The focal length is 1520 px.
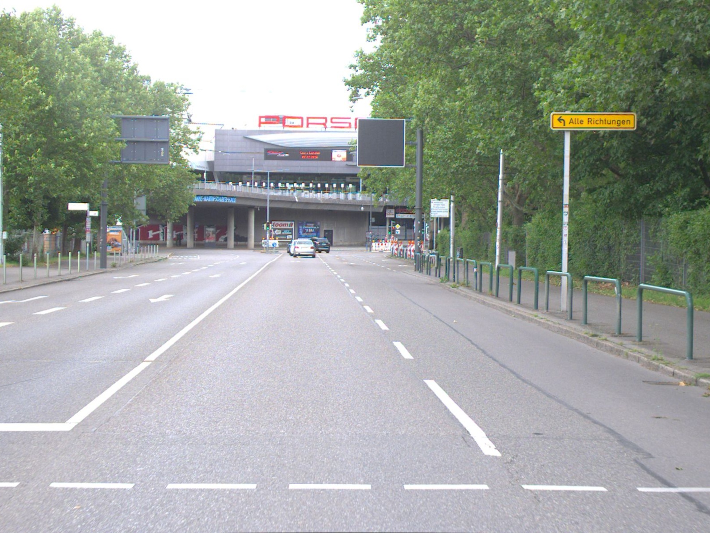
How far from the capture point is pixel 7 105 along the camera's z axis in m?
54.0

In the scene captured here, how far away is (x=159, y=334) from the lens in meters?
23.5

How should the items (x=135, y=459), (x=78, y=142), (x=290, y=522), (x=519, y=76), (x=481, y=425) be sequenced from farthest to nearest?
1. (x=78, y=142)
2. (x=519, y=76)
3. (x=481, y=425)
4. (x=135, y=459)
5. (x=290, y=522)

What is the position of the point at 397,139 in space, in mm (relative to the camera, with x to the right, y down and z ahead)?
(2128, -6311, 76318)

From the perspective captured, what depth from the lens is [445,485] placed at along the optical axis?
31.2ft

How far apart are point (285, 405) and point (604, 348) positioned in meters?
9.60

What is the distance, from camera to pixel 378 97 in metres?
76.1

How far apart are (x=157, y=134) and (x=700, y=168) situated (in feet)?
129

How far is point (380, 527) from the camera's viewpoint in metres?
8.13

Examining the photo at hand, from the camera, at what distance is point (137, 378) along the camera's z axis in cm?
1640

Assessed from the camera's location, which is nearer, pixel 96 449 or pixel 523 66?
pixel 96 449

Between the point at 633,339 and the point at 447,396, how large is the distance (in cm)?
867

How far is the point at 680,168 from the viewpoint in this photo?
41.8 m

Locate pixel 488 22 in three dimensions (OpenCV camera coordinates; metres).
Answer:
(3.92, -7.11, 44.73)

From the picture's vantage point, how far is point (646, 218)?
4517 centimetres

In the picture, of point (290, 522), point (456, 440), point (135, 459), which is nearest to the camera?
point (290, 522)

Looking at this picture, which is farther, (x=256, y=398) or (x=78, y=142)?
(x=78, y=142)

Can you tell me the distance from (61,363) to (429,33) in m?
31.8

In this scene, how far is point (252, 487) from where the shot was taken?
9.38 meters

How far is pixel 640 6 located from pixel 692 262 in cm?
1440

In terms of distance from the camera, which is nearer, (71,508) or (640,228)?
(71,508)

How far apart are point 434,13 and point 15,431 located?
3556 cm

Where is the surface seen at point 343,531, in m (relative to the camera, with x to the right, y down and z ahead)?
(-0.06, 1.38, 7.97)
